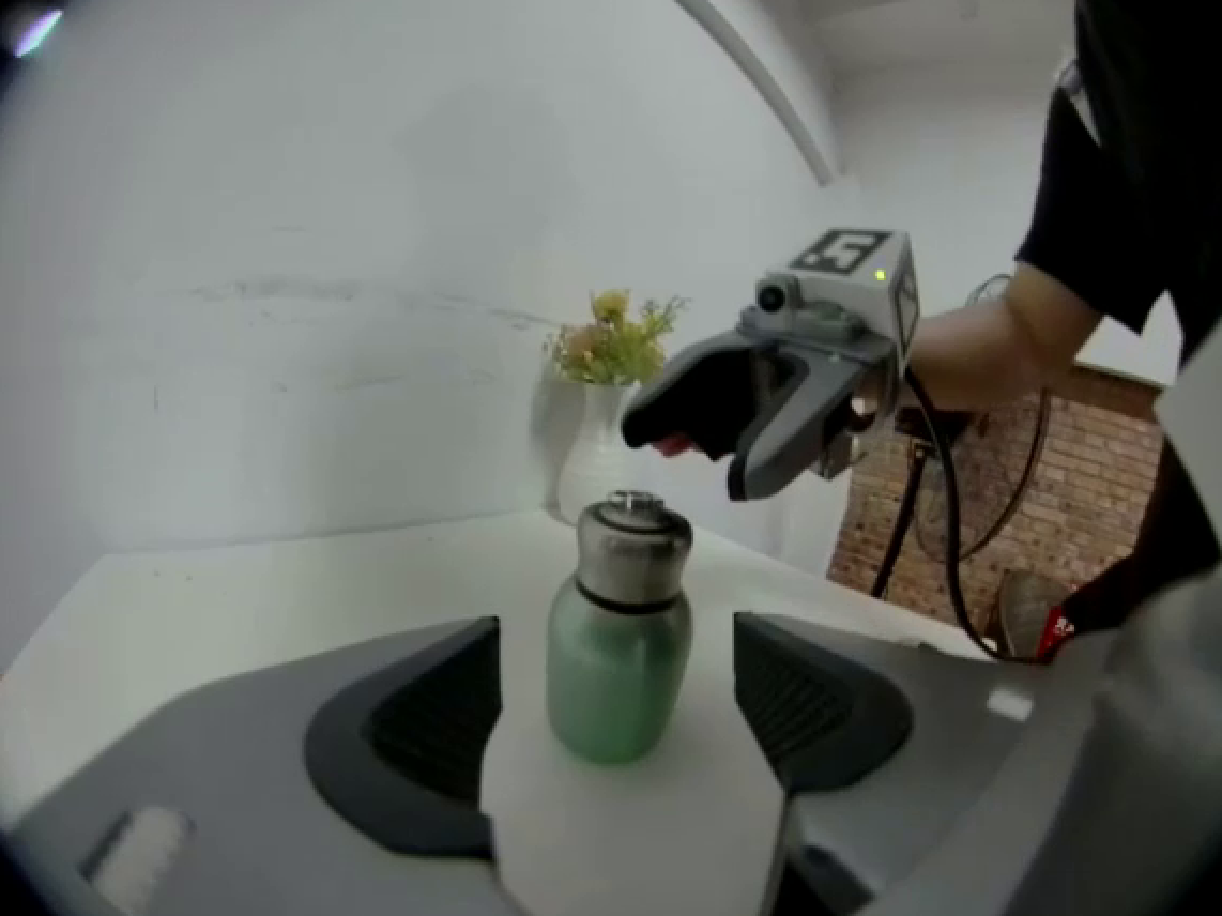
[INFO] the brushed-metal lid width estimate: 46 mm.
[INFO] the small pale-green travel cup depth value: 120 mm.
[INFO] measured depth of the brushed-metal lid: 119 mm.
